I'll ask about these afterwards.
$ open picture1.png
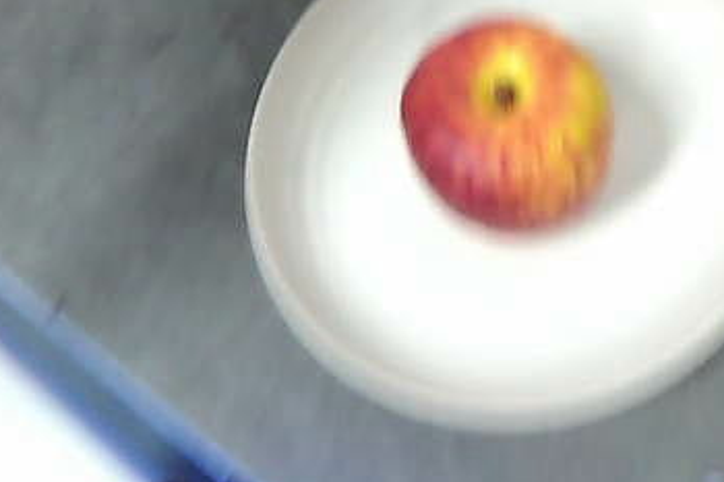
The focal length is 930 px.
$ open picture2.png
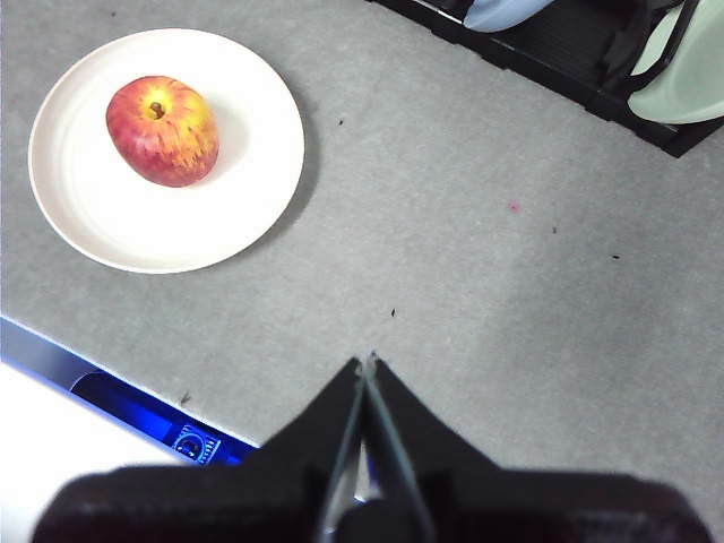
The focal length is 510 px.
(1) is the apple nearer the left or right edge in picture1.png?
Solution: right
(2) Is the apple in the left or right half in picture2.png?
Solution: left
